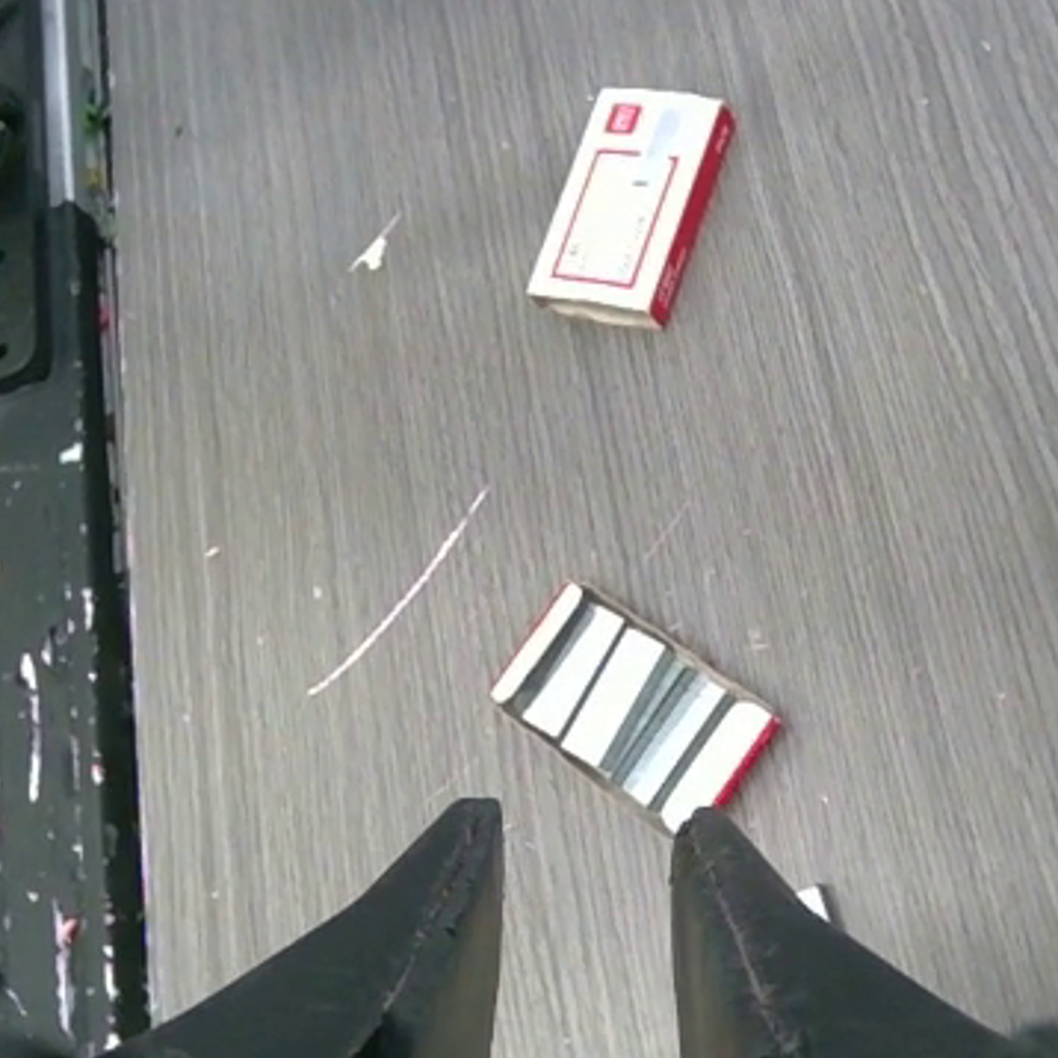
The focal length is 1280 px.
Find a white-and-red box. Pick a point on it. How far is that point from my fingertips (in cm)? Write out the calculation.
Where the fingertips would meet: at (579, 833), depth ≈ 14.9 cm
White-and-red box: at (660, 131), depth ≈ 36.5 cm
Ahead = object depth − fingertip depth = 36.5 − 14.9 = 21.6 cm
Right of the fingertips ≈ 1.9 cm
Down from the fingertips ≈ -17.4 cm
Distance = √(ahead² + right² + down²) = √(21.6² + 1.9² + (-17.4)²) = 27.8 cm
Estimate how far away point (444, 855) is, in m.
0.125
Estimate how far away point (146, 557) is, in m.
0.410
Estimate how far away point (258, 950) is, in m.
0.362
